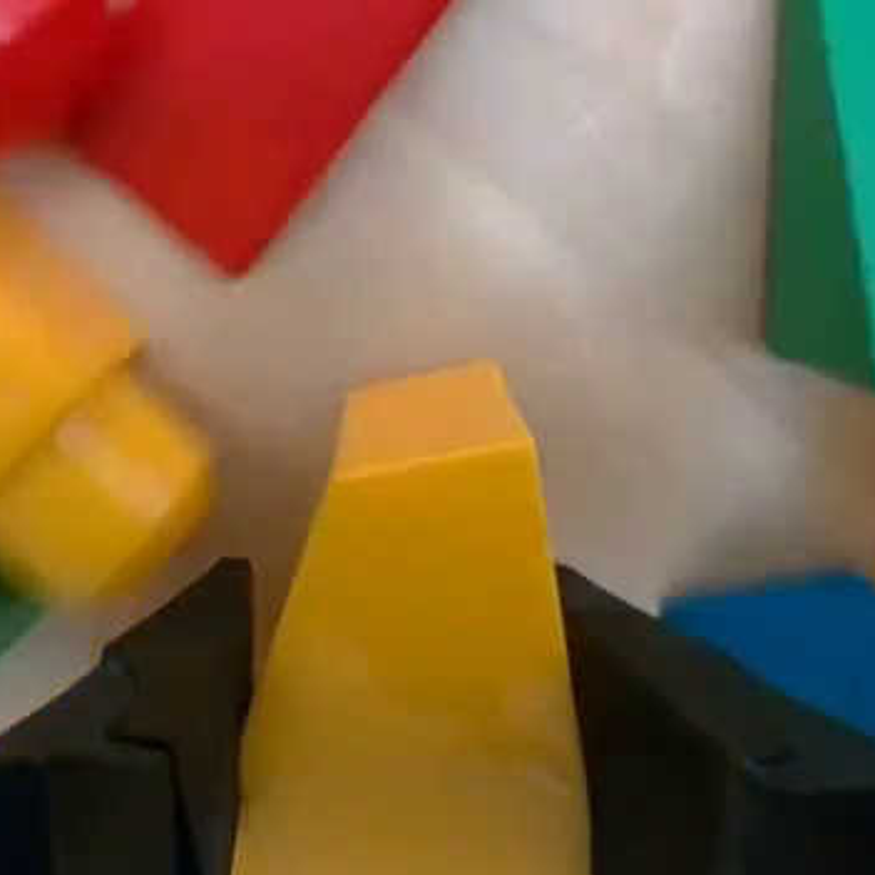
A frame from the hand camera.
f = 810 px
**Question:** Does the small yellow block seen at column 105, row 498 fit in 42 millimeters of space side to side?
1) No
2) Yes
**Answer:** 2

